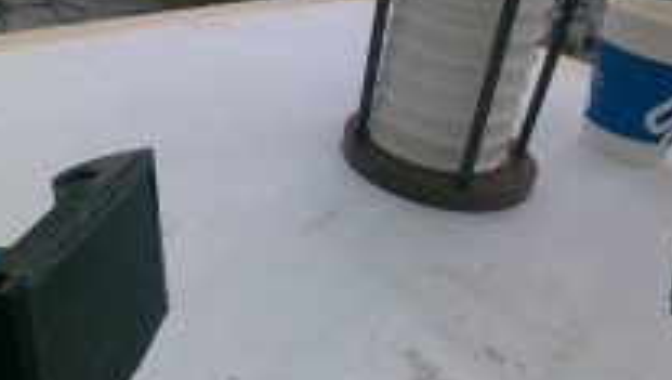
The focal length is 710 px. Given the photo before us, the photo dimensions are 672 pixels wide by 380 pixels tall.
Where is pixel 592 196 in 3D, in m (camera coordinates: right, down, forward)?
(0.143, 0.004, 0.389)

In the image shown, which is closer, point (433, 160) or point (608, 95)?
point (433, 160)

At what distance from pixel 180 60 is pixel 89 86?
7.4 centimetres

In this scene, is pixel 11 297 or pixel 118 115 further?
pixel 118 115

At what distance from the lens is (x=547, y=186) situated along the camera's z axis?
15.35 inches

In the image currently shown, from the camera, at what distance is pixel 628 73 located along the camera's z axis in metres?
0.418

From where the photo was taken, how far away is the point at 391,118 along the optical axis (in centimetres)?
36.0

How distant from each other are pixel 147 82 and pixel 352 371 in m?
0.251

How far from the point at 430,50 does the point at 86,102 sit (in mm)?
187

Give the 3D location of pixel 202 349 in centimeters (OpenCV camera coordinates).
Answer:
(-4.4, 5.3, 23.6)

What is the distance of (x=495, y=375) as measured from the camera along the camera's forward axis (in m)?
0.248

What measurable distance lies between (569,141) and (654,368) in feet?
0.708

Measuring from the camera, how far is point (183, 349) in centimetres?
23.5

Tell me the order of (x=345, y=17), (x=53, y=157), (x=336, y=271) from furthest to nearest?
(x=345, y=17)
(x=53, y=157)
(x=336, y=271)

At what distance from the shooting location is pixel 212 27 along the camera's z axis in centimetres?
52.8

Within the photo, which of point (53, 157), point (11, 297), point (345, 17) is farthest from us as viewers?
point (345, 17)

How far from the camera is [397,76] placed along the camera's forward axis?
0.351 m

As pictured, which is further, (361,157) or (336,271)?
(361,157)

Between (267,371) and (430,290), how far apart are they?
8.3cm

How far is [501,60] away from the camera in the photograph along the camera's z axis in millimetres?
315

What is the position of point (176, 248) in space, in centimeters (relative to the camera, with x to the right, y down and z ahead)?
(-6.3, 2.3, 28.3)

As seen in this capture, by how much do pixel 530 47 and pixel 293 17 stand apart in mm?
290

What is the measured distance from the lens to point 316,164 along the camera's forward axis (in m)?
0.366
